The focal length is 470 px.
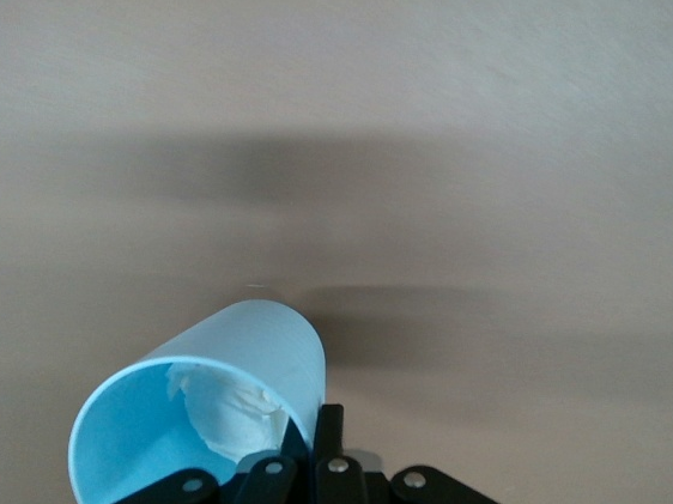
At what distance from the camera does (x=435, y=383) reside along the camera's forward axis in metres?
0.234

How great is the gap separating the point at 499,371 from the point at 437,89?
0.137 metres

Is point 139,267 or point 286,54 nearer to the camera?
point 286,54

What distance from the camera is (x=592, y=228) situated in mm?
201

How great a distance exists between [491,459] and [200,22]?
256 millimetres

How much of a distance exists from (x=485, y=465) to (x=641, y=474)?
0.078 meters

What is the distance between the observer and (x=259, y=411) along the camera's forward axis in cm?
20.4

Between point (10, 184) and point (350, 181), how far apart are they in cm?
17.6

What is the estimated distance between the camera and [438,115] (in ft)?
0.651

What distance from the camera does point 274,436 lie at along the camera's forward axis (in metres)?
0.204

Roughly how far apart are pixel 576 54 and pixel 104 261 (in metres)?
0.241

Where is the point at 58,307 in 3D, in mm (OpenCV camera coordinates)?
(-153, 30, 256)

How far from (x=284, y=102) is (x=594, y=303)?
169mm

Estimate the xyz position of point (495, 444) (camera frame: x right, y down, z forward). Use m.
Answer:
(0.083, 0.101, 0.238)

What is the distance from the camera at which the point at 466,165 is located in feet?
0.664

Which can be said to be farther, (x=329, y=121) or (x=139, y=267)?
(x=139, y=267)

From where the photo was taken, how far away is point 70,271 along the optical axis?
249 mm

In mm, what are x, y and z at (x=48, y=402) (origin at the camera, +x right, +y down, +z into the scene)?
(-171, 90, 277)

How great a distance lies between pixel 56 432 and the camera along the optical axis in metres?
0.282

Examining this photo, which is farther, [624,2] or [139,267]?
[139,267]

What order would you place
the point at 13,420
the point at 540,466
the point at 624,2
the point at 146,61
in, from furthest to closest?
1. the point at 13,420
2. the point at 540,466
3. the point at 146,61
4. the point at 624,2

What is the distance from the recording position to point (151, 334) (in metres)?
0.252

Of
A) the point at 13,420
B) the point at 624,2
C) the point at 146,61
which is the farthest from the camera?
the point at 13,420
